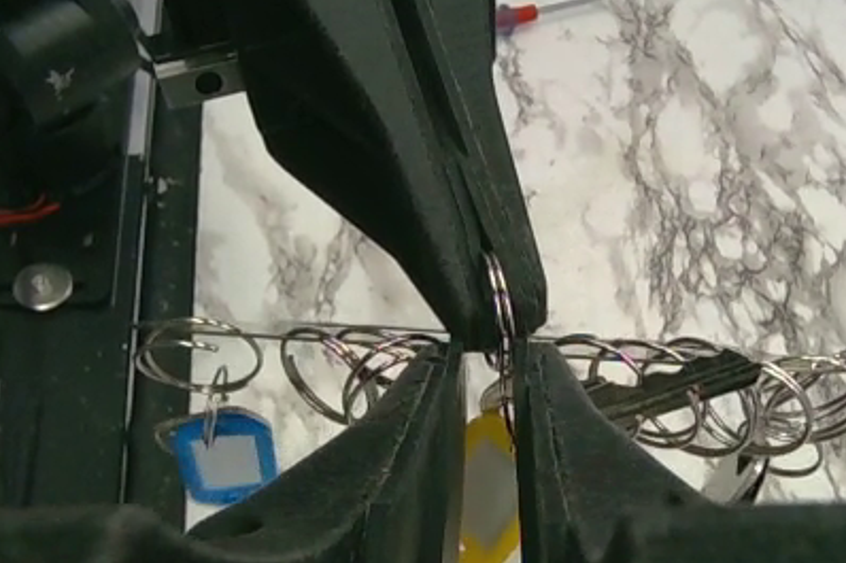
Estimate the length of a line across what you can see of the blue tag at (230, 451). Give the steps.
True size ≈ 4.8 cm
Edge pixels: (182, 471), (272, 435)
Size in pixels = √((272 − 182)² + (471 − 435)²) = 97 px
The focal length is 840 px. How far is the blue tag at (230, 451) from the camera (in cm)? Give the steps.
Depth = focal length × true size / size in pixels = 840 × 4.8 / 97 = 41.6 cm
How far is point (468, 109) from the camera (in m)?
0.146
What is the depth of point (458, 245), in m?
0.144
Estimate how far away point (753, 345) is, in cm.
55.7
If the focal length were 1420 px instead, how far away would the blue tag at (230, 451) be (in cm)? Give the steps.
Depth = focal length × true size / size in pixels = 1420 × 4.8 / 97 = 70.3 cm
